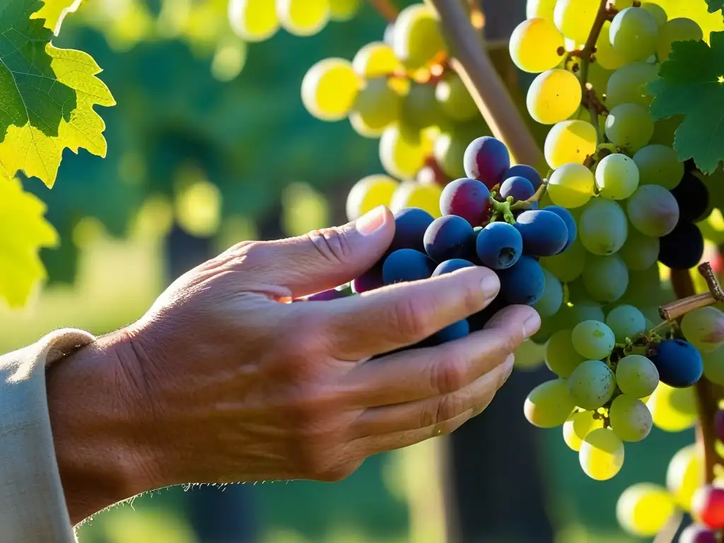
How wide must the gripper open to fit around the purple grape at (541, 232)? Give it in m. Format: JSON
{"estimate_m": 0.017}

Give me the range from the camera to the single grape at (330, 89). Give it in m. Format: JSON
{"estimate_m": 0.586}

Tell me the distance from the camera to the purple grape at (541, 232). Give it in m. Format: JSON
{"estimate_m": 0.408}

